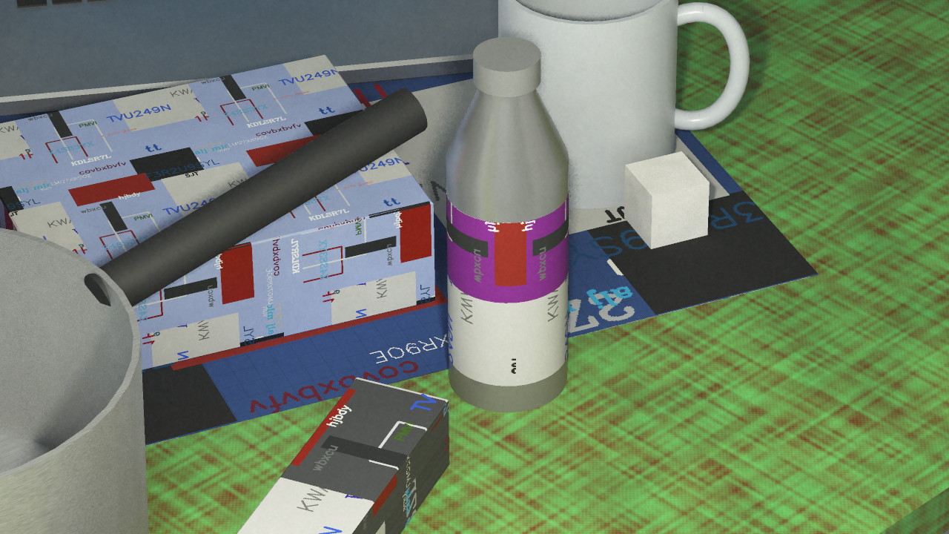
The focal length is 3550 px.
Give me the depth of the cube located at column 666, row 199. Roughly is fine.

6 ft.

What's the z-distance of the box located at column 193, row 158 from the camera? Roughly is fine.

6 ft.

